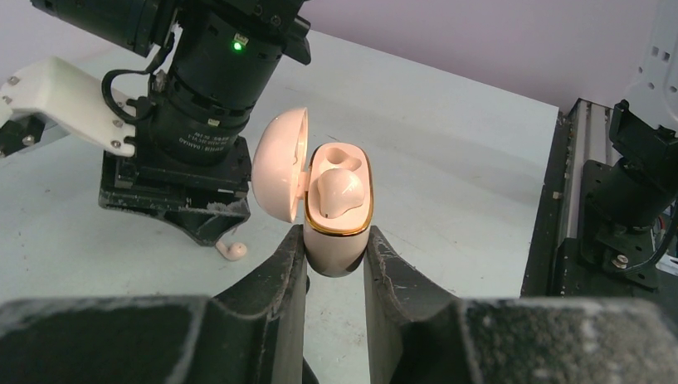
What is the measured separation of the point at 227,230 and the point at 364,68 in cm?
45.0

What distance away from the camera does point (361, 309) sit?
30.2 centimetres

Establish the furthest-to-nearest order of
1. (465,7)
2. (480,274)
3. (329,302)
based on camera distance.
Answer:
(465,7)
(480,274)
(329,302)

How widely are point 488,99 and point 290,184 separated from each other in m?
0.586

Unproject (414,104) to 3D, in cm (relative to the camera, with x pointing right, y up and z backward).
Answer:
(12.1, 14.1, -56.8)

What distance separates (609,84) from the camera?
1.952 ft

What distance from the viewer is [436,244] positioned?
36.2 cm

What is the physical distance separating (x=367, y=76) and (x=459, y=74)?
0.695ft

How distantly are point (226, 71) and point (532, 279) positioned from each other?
1.118 feet

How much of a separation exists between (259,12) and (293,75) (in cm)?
44.0

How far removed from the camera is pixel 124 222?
1.139 feet

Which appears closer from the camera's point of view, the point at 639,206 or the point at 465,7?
the point at 639,206

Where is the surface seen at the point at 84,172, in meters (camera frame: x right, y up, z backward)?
(-0.279, 0.021, -0.392)

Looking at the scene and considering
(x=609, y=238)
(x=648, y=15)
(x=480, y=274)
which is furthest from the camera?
(x=648, y=15)

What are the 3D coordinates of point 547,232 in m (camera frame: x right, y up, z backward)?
(0.243, -0.047, -0.409)

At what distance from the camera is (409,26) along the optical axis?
2.299ft

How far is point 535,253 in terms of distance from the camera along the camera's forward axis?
0.381 metres

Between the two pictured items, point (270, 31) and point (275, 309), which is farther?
point (270, 31)

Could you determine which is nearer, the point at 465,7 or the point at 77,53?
the point at 77,53

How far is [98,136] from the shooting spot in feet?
0.713

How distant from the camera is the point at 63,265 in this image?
1.009 ft

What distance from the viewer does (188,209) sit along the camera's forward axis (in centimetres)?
25.4

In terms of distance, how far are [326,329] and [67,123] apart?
0.224 meters
